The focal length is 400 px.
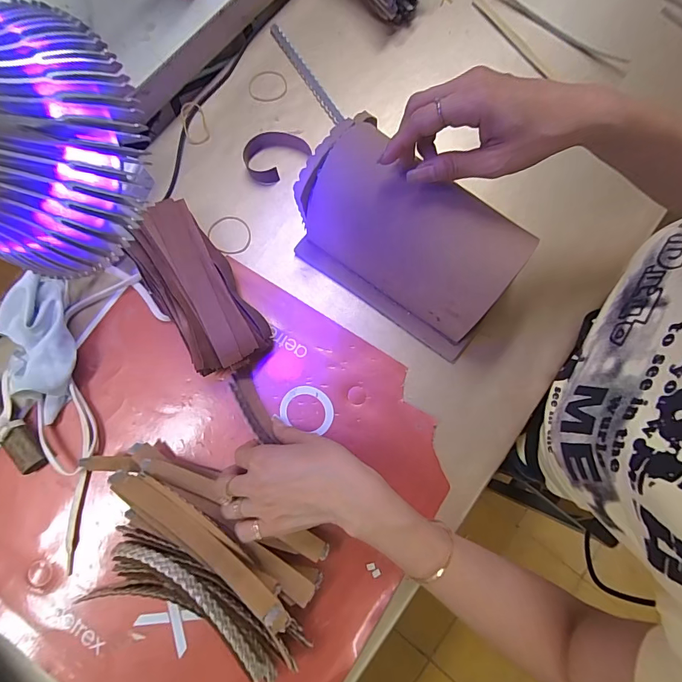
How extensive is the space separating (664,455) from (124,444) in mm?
430

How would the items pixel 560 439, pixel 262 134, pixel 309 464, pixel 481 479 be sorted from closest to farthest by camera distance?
pixel 560 439, pixel 309 464, pixel 481 479, pixel 262 134

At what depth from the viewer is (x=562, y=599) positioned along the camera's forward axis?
306 mm

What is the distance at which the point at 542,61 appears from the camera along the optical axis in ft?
1.606

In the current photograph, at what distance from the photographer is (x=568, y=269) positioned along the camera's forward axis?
44.2cm

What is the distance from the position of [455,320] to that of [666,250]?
0.160 metres

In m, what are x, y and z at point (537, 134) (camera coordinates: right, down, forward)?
(0.133, -0.140, 0.268)

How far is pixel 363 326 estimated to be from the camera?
0.423 metres

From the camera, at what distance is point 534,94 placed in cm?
26.6

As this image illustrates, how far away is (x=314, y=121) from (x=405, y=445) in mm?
388

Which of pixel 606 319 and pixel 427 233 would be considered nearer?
pixel 606 319

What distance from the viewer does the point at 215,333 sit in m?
0.375

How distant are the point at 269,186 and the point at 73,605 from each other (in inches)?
18.36

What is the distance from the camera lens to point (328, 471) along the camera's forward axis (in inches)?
12.25

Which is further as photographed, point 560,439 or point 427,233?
point 427,233

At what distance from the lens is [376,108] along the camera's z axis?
1.583 ft

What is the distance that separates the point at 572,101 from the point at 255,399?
1.161ft

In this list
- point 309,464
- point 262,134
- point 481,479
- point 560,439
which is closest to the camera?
point 560,439

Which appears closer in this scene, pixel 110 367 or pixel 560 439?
pixel 560 439

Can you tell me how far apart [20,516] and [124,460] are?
127 mm

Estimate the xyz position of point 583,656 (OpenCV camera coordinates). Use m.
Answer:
(0.160, 0.208, 0.261)

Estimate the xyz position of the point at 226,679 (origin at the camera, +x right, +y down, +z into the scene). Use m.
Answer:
(-0.105, 0.311, 0.363)

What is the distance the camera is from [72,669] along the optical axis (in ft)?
1.188
